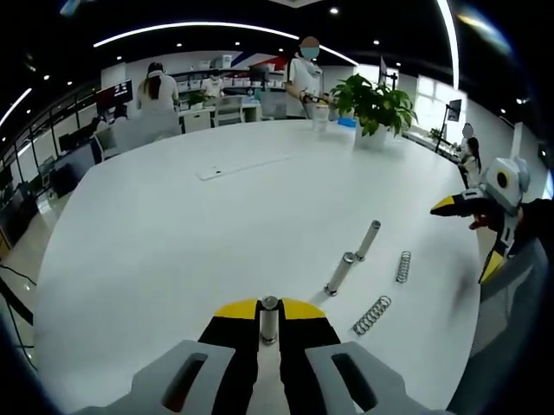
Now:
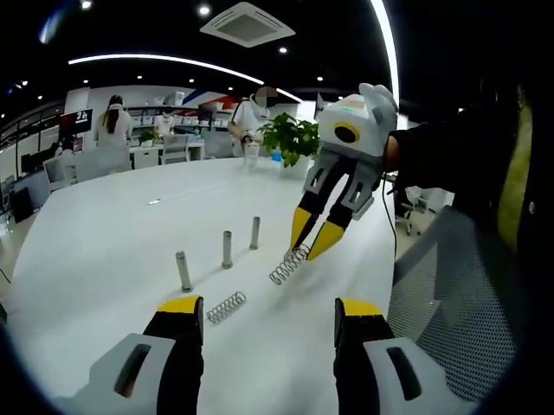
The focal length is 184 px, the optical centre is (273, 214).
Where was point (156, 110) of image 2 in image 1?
[203, 74]
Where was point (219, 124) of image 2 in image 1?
[272, 84]
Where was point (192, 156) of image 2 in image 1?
[247, 116]
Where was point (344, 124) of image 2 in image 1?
moved
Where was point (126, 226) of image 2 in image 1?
[175, 216]
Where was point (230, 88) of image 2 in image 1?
[281, 49]
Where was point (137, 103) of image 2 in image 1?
[180, 69]
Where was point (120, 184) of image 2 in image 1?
[167, 153]
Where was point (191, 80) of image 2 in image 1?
[237, 43]
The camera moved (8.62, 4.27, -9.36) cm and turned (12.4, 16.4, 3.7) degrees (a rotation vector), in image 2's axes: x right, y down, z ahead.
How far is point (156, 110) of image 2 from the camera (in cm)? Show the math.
Same point in image 1: (203, 74)
Lens distortion: too large to triangulate
Estimated depth ≈ 381.6 cm
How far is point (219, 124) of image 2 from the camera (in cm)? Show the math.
Same point in image 1: (272, 84)
Lens distortion: too large to triangulate
Estimated depth ≈ 455.3 cm
